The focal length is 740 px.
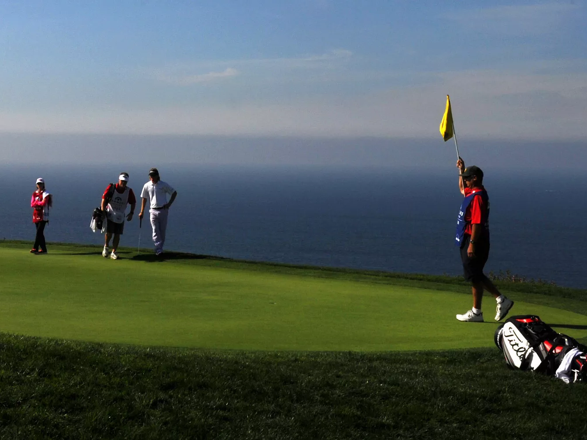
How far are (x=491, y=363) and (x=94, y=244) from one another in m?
11.4

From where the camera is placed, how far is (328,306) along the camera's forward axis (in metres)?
9.55

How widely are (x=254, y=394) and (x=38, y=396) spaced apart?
1.54 m

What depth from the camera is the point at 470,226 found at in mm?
9555

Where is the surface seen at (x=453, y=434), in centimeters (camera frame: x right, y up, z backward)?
(116, -156, -535)

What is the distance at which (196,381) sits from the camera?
5.60 metres

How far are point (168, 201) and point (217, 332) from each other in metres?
8.77

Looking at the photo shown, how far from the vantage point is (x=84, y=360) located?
5.71 meters

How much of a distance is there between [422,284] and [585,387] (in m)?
6.17

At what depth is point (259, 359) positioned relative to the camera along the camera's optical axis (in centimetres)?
642

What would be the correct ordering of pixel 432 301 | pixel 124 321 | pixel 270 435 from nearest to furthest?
pixel 270 435 < pixel 124 321 < pixel 432 301

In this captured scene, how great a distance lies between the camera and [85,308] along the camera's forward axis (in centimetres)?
863

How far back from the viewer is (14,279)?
34.6 feet

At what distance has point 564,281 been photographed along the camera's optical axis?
70801 millimetres

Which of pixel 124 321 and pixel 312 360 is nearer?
pixel 312 360

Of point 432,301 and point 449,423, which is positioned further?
point 432,301

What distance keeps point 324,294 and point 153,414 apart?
5.73m

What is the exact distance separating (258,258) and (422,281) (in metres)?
66.4

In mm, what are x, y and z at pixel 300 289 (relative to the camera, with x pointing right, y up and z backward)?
(104, -1024, -10906)

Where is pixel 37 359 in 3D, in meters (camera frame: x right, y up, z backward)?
(-1.92, -1.05, -5.59)

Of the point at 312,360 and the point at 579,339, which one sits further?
the point at 579,339

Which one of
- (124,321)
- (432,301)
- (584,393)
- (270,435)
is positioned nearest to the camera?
(270,435)

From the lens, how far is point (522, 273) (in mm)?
75411
